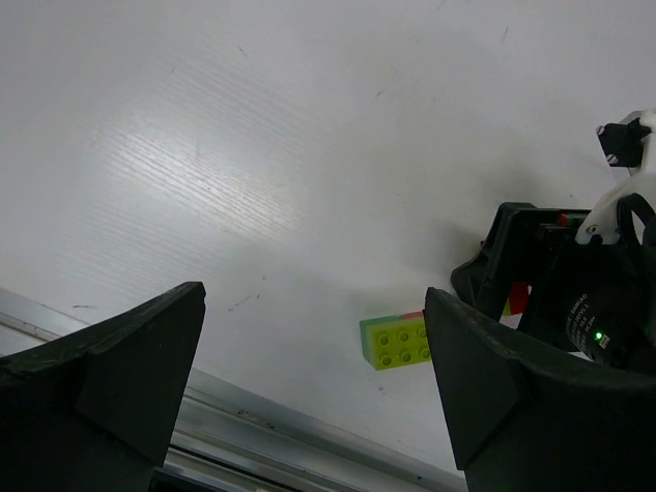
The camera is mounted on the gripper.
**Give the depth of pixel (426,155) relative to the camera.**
35.2 cm

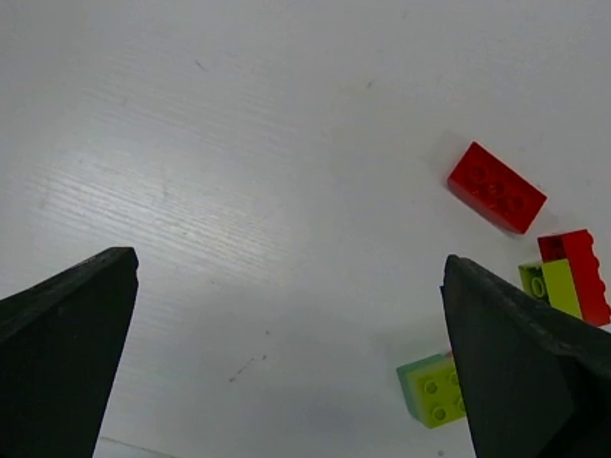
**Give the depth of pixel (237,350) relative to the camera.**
36.5 cm

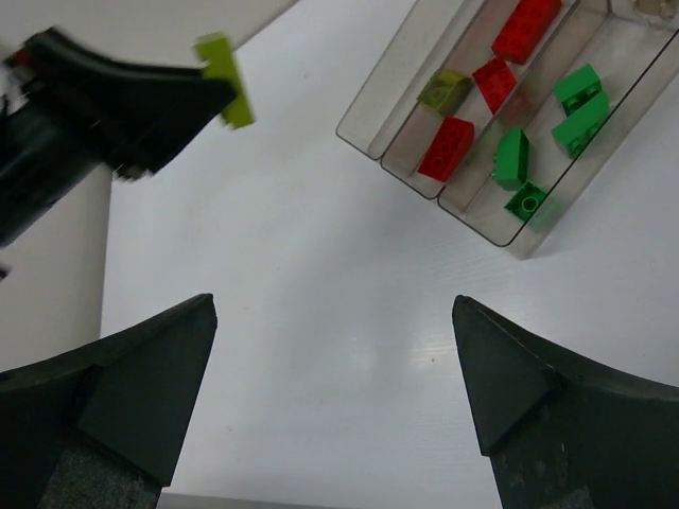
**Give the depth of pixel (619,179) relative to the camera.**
33.8 cm

